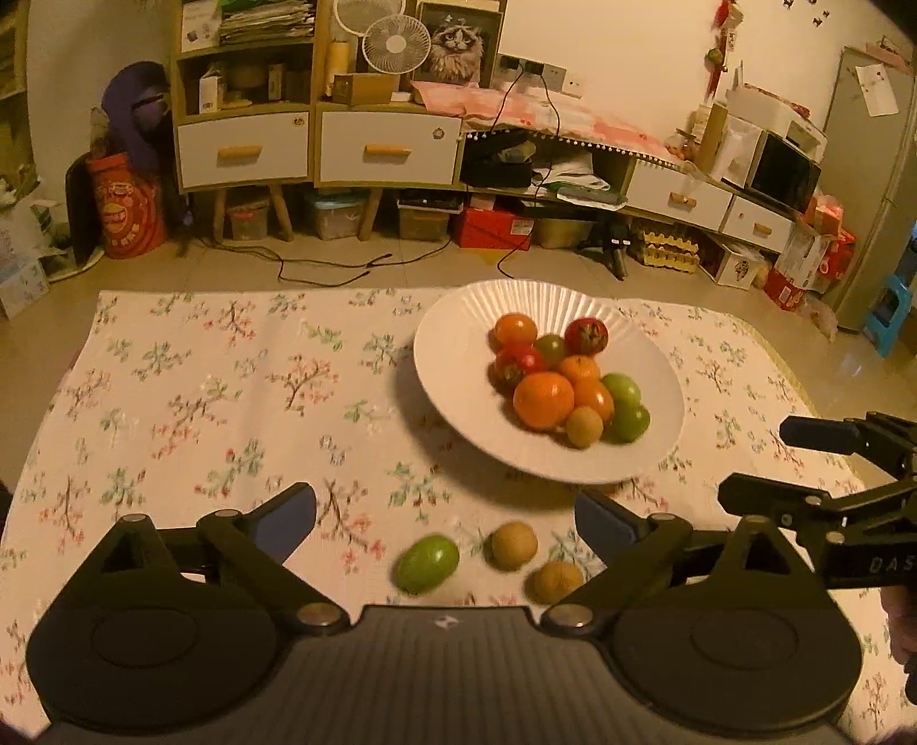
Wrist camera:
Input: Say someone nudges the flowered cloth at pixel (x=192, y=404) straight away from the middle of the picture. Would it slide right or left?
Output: left
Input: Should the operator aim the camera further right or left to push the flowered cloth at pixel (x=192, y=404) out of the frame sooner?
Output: right
